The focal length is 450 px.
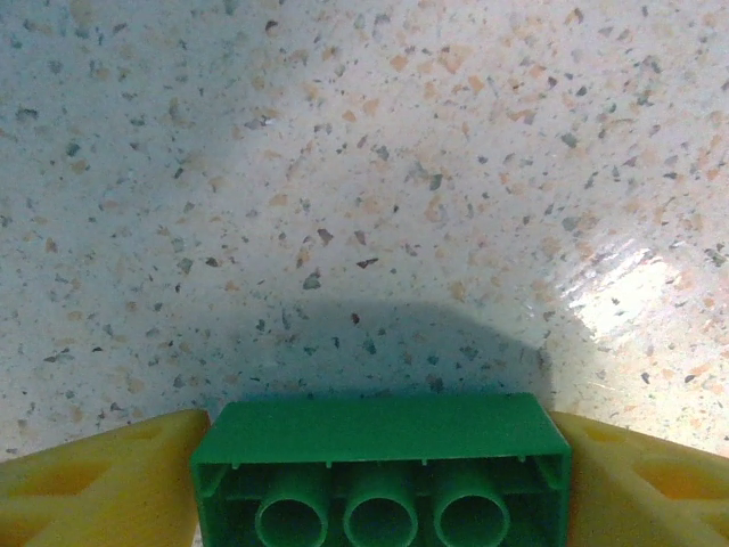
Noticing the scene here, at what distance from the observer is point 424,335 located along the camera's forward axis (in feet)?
0.305

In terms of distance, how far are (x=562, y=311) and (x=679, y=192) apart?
0.032 metres

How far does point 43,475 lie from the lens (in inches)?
2.61

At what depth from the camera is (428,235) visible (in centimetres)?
8.9

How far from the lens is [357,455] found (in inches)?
2.91

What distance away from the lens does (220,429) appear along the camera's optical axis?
8.3 cm

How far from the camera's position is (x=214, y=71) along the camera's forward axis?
0.084m

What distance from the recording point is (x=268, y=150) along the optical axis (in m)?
0.087

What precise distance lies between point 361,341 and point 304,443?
0.96 inches

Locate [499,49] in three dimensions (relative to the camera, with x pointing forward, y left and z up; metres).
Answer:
(0.081, -0.025, 0.041)

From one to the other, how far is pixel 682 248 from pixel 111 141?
0.379ft

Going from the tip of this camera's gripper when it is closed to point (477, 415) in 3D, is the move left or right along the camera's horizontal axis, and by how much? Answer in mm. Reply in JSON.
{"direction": "right", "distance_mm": 20}

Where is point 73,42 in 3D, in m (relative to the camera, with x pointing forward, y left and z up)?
(0.084, 0.056, 0.044)

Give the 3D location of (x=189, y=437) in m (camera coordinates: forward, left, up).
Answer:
(0.082, 0.033, -0.031)

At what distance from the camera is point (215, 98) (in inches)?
3.34

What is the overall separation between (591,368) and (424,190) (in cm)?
5.2

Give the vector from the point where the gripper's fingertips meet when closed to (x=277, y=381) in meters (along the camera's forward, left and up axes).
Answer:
(0.003, 0.020, 0.011)

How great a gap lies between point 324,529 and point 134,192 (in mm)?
73

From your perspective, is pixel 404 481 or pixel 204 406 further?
pixel 204 406

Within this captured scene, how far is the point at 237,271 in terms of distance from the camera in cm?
9.2

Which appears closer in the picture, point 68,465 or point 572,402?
point 68,465

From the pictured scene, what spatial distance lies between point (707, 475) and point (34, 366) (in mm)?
130

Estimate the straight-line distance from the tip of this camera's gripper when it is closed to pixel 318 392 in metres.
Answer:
0.014
